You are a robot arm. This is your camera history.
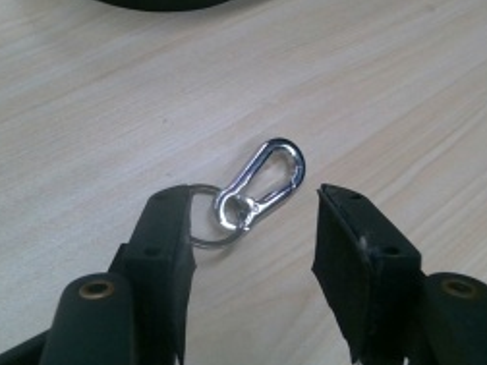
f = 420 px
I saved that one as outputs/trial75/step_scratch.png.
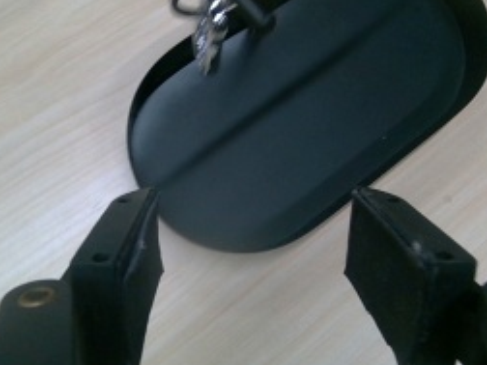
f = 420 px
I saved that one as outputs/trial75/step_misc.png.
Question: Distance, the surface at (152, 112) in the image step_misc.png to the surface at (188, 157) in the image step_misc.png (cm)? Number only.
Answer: 4.1

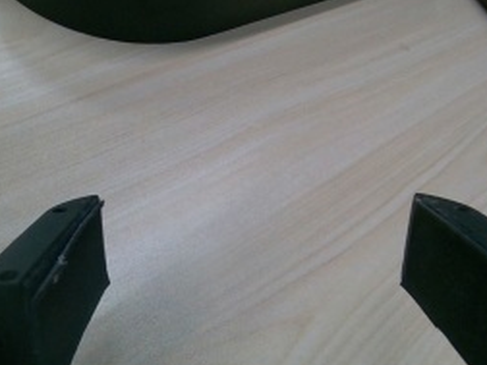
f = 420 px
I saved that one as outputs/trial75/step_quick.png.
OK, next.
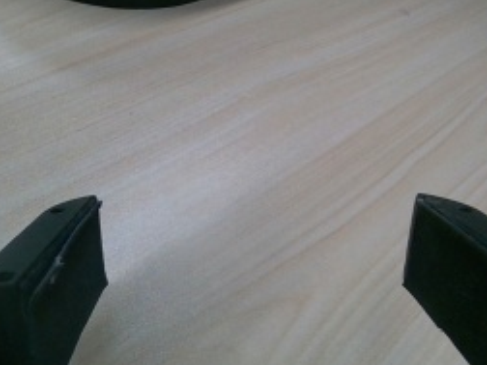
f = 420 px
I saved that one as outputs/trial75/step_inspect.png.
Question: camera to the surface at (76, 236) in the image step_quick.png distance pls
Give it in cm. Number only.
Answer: 7.9

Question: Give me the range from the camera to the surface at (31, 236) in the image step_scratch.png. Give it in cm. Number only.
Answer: 14.5

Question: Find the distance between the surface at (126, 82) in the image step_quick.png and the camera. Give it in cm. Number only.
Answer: 18.1

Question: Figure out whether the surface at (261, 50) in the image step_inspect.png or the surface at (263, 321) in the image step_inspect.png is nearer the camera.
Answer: surface at (263, 321) in the image step_inspect.png

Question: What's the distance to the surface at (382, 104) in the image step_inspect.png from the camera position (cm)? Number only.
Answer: 20.1

